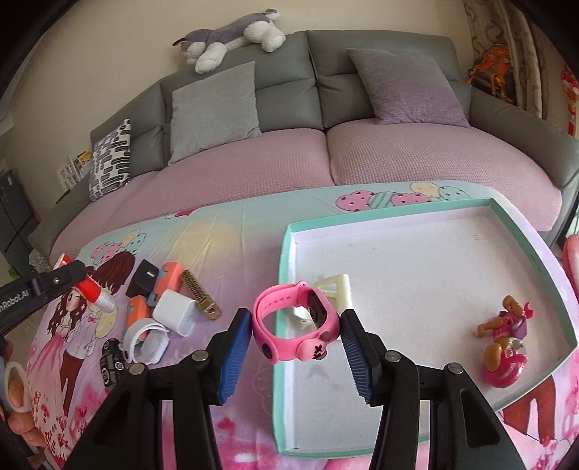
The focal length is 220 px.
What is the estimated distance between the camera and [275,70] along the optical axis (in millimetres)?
710

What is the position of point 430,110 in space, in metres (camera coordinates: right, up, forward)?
(0.481, 0.509, 0.549)

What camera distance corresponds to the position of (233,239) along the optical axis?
309 millimetres

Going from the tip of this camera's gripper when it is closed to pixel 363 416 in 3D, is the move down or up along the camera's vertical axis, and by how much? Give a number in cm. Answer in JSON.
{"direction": "down", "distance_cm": 8.4}

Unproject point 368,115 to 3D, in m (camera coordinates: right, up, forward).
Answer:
(0.290, 0.540, 0.703)

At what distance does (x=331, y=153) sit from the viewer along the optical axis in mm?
580

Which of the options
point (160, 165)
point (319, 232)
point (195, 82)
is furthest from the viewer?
point (160, 165)

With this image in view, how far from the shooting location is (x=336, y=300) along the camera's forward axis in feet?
0.575

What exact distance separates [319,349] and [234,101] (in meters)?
0.887

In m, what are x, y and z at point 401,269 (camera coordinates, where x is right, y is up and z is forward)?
(0.111, -0.014, 0.211)

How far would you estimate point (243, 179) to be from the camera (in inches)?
18.49

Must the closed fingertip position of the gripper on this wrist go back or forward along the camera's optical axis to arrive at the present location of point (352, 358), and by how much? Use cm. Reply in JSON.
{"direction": "back", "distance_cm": 3.7}

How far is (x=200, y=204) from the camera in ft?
1.493

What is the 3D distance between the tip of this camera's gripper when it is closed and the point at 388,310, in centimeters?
10.2

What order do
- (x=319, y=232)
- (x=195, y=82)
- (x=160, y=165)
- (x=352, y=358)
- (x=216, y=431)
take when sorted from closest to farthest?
(x=352, y=358)
(x=216, y=431)
(x=319, y=232)
(x=195, y=82)
(x=160, y=165)

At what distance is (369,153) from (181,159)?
70.2cm

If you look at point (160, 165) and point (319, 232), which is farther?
point (160, 165)

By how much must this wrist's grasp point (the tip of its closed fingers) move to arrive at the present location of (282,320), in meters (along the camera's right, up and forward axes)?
(-0.010, -0.018, 0.051)

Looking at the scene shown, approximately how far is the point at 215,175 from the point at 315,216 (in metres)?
0.349

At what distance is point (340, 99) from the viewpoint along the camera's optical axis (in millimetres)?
711

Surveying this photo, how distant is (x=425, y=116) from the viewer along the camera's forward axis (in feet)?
1.850

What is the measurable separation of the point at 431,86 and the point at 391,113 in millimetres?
235

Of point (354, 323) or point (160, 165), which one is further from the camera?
point (160, 165)

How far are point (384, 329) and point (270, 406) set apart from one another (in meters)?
0.116

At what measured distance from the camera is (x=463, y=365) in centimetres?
12.7

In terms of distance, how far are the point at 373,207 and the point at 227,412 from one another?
300 millimetres
